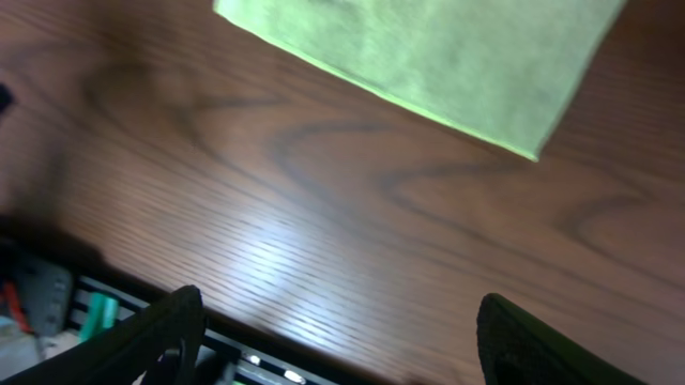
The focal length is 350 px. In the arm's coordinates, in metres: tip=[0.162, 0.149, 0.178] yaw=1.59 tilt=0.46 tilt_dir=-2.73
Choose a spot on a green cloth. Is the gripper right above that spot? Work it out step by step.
Green cloth: pixel (476, 62)
Spot straight below the gripper: (384, 233)
Offset right in the picture: about 0.069 m
Offset up in the picture: about 0.132 m
Picture right, in the arm's axes = (cos(yaw), sin(yaw)) = (cos(1.59), sin(1.59)) = (-0.019, 1.000)
Picture up, in the arm's axes = (-sin(yaw), cos(yaw)) = (-1.000, -0.019)
Move = offset right * picture right + offset up * picture up = 0.069 * (-0.019, 1.000) + 0.132 * (-1.000, -0.019) = (-0.133, 0.066) m
New position = tip + move = (0.162, 0.149) + (-0.133, 0.066) = (0.029, 0.215) m
Distance to move = sqrt((-0.133)^2 + 0.066^2) = 0.148 m
Lined up (within 0.02 m)? 0.148 >= 0.02, so no
